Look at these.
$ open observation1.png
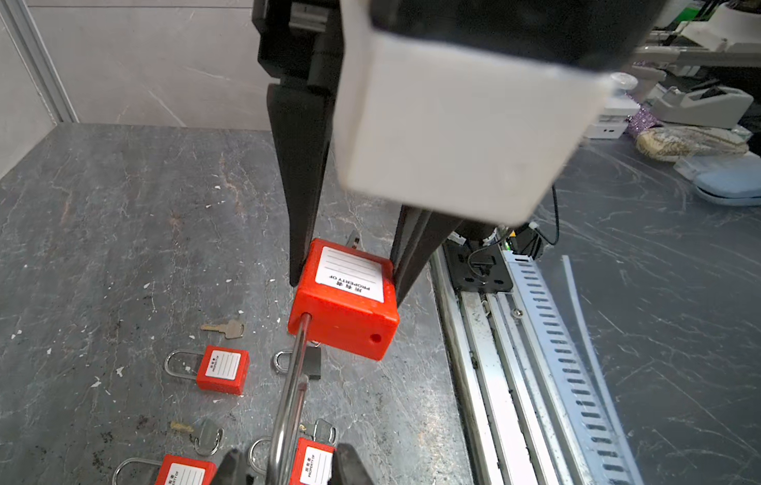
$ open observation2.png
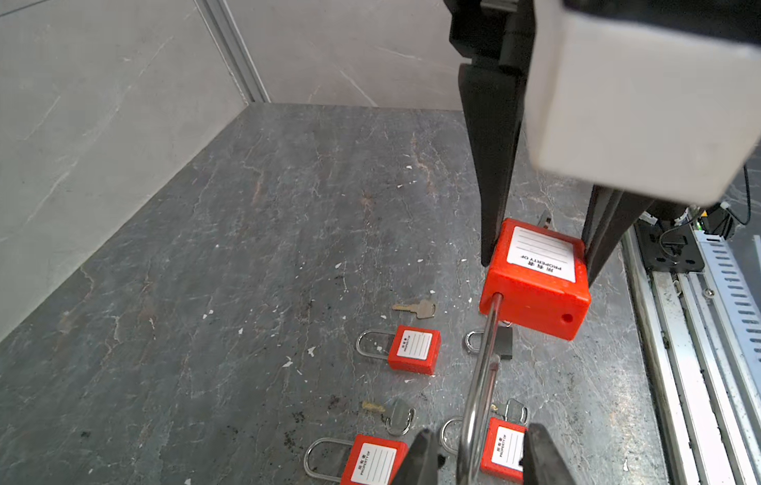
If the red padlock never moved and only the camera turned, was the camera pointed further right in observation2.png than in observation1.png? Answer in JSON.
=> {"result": "no"}
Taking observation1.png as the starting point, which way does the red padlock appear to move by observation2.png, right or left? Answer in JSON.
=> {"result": "right"}
